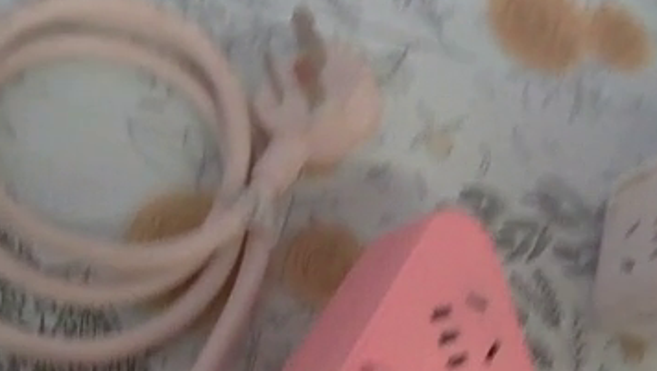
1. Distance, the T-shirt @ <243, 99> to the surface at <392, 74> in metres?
I don't see the T-shirt anywhere in the frame.
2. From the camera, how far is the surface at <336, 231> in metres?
approximately 0.252 meters
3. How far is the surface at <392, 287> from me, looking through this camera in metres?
approximately 0.195 meters
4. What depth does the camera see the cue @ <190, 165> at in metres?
No cue in view, so I can't say.
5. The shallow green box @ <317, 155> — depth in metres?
The camera can't see the shallow green box from here.
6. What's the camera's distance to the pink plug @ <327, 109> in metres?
approximately 0.230 meters
